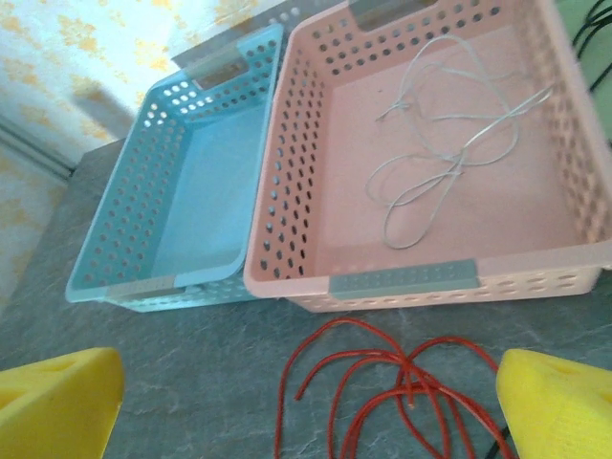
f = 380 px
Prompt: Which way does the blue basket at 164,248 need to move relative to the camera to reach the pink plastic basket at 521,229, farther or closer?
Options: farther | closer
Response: closer

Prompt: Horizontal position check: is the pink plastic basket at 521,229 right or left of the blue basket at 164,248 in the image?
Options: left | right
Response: right

